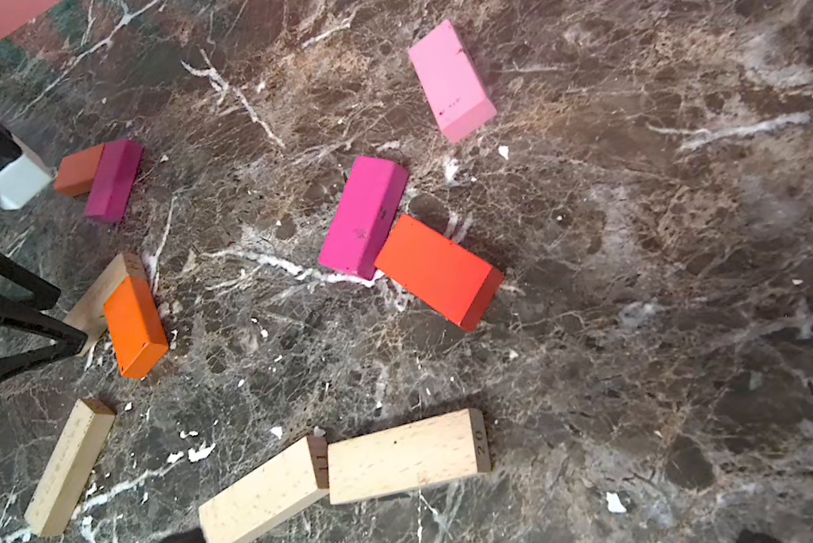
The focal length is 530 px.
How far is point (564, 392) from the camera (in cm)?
22.2
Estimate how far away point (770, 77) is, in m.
0.22
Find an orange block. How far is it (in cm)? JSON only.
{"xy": [424, 263], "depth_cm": 25.5}
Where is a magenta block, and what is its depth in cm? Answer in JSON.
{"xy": [123, 154], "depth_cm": 41.5}
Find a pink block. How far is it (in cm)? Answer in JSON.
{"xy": [450, 85], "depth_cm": 28.0}
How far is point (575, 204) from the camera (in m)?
0.24
